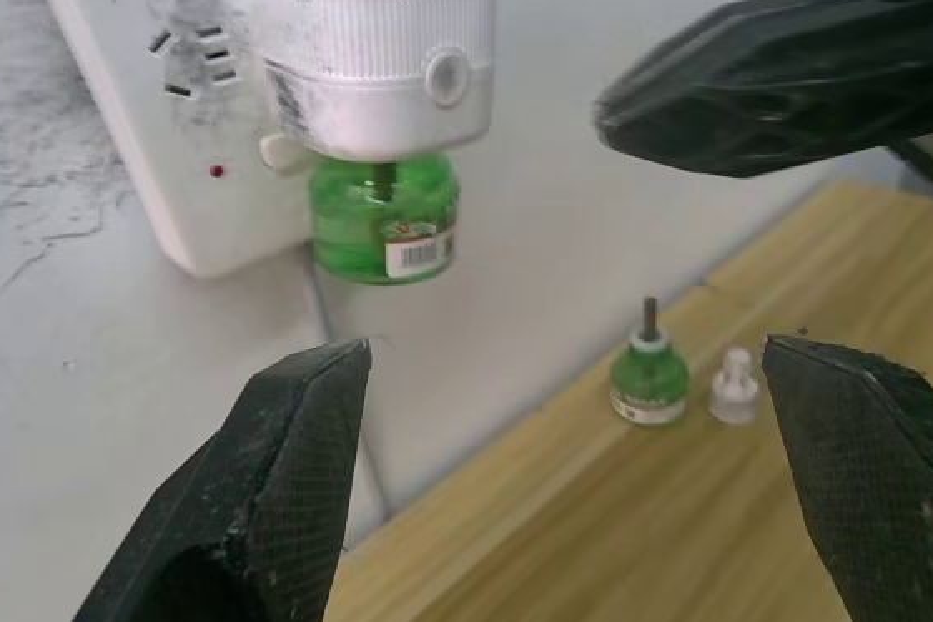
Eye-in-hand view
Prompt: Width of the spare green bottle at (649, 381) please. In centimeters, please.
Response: 4.1 cm

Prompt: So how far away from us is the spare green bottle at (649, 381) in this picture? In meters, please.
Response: 0.369 m

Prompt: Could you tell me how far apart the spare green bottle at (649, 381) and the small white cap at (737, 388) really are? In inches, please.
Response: 1.9 in

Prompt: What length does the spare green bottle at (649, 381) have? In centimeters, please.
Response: 7.2 cm

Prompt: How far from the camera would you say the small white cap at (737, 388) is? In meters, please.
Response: 0.367 m

